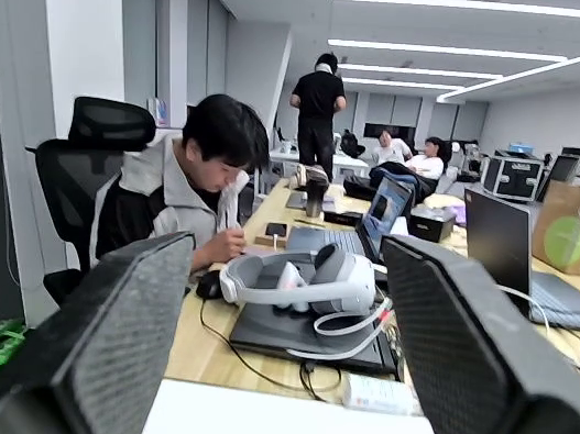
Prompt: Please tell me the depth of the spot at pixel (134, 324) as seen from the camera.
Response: 2.6 inches

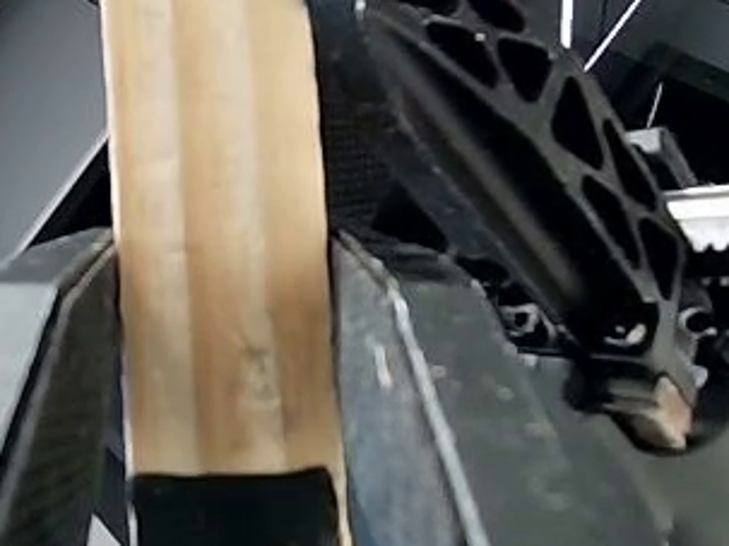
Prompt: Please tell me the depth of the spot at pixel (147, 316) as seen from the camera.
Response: 3.7 inches

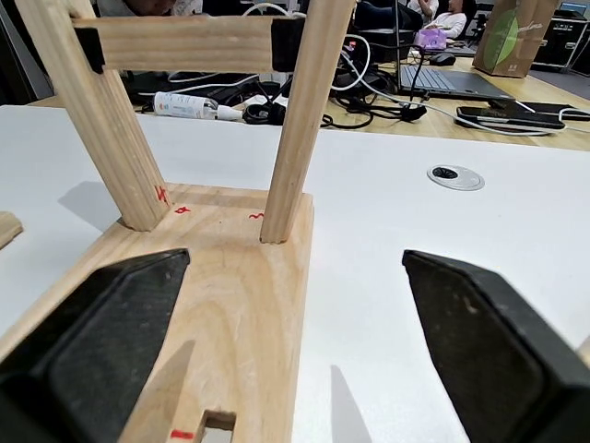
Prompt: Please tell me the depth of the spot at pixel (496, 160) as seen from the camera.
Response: 13.9 inches

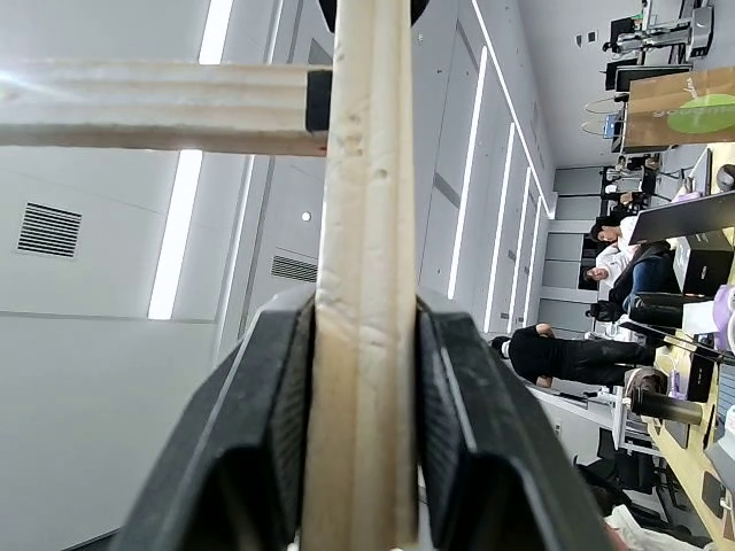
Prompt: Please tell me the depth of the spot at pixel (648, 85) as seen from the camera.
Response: 37.1 inches

